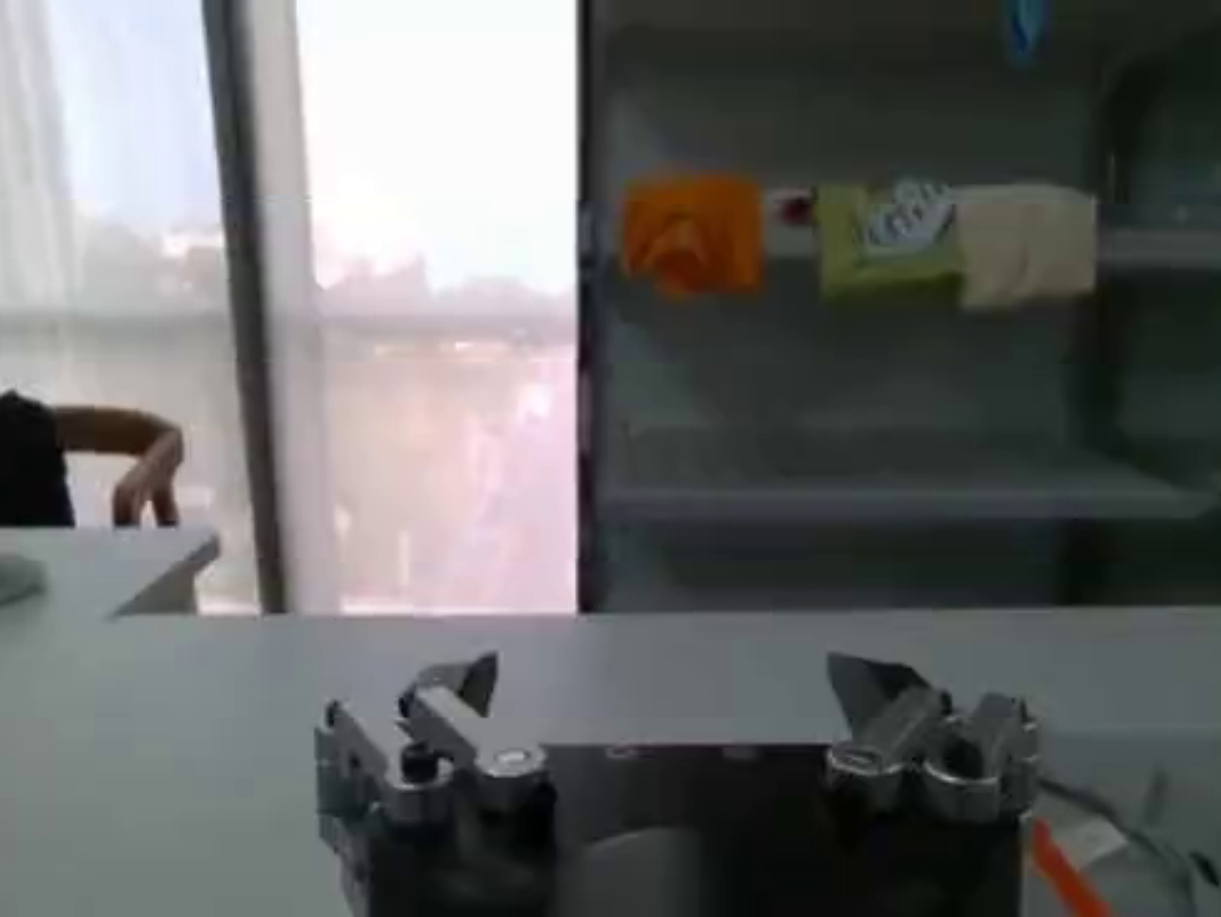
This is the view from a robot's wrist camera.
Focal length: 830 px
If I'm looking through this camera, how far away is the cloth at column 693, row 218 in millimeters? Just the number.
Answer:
1062
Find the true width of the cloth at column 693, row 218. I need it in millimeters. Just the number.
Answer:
180
